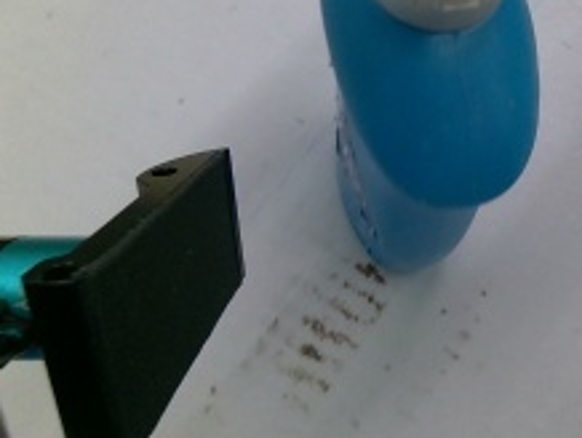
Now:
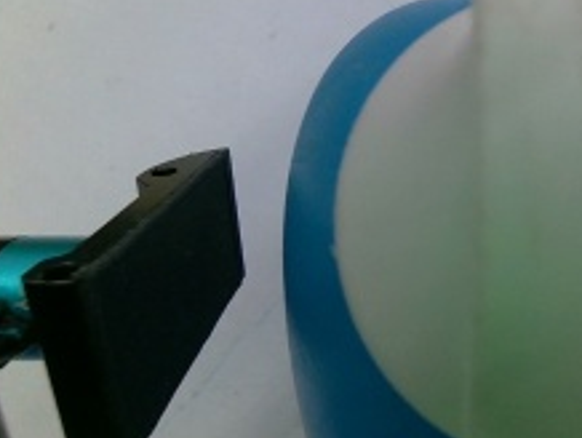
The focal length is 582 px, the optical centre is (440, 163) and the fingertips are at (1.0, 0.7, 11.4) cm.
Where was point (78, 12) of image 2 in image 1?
[71, 1]
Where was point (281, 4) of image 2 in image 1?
out of view
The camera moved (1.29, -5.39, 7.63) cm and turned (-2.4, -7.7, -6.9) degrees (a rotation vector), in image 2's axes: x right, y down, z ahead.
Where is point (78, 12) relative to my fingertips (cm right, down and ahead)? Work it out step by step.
In image 1: (71, 1)
Lens distortion: small
With the camera's turn undone = (71, 1) rotated by (2.4, 7.7, 6.9) degrees = (190, -50)
Parallax in x = 190 - 78 = 112 px
Pixels from centre = 190 - 440 = -250 px
Depth = (focal length * move right - pixels from centre * move ahead) / parallax = (582 * 1.29 - (-250) * 7.63) / 112 = (750.78 - (-1907.5)) / 112 = 2658.28 / 112 = 23.7 cm
Right of the camera ~ -14.9 cm
Down from the camera ~ -6.2 cm
Offset = (right, down, depth) - fingertips = (-14.9, -6.2, 23.7) - (1.0, 0.7, 11.4) = (-15.9, -6.9, 12.3) cm
If I closed now, would that point be between the fingertips? no
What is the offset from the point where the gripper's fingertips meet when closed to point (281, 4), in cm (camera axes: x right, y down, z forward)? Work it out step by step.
In image 1: out of view, so can't triangulate
Depth ~ 24.5 cm
Right of the camera = (x - centre x) * depth / focal length = (281 - 440) * 24.5 / 582 = -6.7 cm
Down from the camera = (y - centre y) * depth / focal length = (4 - 163) * 24.5 / 582 = -6.7 cm
Offset = (right, down, depth) - fingertips = (-6.7, -6.7, 24.5) - (1.0, 0.7, 11.4) = (-7.7, -7.4, 13.1) cm
If I closed now, would that point be between the fingertips? no
